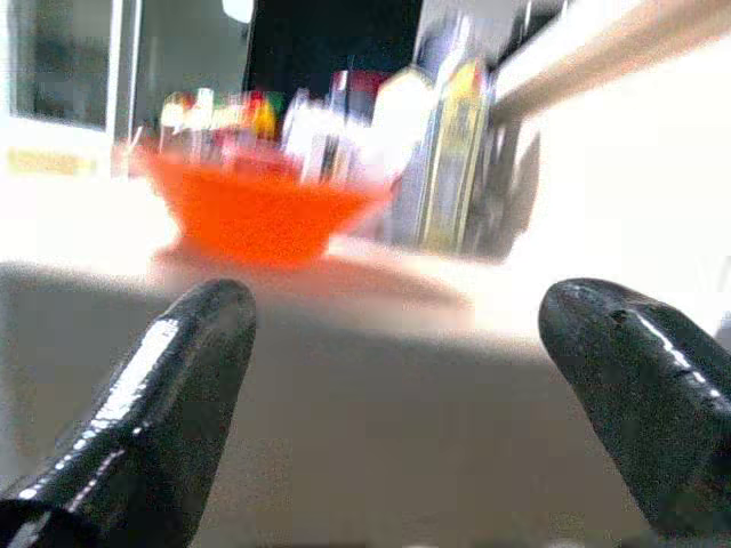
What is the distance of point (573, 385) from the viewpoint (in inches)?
3.62

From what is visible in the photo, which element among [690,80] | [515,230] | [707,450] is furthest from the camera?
[515,230]

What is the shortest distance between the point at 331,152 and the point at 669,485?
492 mm

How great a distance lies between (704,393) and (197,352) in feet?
0.23

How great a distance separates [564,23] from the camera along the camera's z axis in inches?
15.63

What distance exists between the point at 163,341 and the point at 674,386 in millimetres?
74

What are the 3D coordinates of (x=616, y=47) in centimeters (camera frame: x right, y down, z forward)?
(19.4, -17.0, 35.3)

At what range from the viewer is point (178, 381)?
6.5cm

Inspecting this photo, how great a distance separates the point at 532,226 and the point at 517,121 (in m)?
0.18

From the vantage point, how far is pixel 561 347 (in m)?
0.10

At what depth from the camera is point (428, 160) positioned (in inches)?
22.07

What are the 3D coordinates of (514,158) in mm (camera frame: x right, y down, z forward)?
(184, -135, 562)

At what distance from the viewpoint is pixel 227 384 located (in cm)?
8.6

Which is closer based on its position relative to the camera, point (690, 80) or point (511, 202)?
point (690, 80)

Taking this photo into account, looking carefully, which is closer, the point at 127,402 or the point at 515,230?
the point at 127,402

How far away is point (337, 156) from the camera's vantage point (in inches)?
20.73

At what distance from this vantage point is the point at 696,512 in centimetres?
6.2

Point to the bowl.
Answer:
(257, 210)
